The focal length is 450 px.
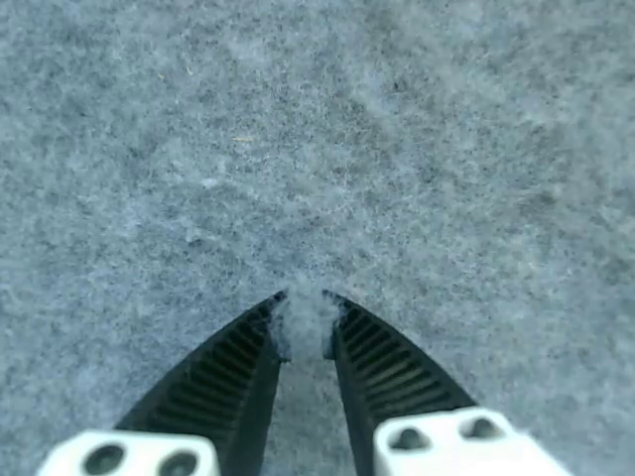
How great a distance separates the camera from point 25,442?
0.448ft

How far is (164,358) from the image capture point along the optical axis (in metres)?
0.13

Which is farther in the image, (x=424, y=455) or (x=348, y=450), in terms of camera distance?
(x=348, y=450)

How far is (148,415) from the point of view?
0.08 metres

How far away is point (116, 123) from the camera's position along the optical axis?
0.14 metres

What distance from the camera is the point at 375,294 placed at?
0.427 ft

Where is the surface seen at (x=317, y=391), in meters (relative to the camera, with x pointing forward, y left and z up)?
(0.131, 0.000, -0.045)

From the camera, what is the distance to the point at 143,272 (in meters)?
0.14

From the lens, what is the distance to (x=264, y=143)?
0.438 ft

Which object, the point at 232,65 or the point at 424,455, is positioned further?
the point at 232,65

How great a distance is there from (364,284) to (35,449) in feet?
0.37

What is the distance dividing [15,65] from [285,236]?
0.330ft

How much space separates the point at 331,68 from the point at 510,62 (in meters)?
0.05

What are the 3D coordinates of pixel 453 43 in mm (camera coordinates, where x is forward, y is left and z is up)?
(130, -40, 56)

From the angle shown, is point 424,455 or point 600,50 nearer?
point 424,455

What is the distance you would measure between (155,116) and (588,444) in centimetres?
15.7

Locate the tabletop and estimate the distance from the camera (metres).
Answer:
(397, 148), 0.131 metres

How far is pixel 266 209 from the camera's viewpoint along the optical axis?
13.3 centimetres
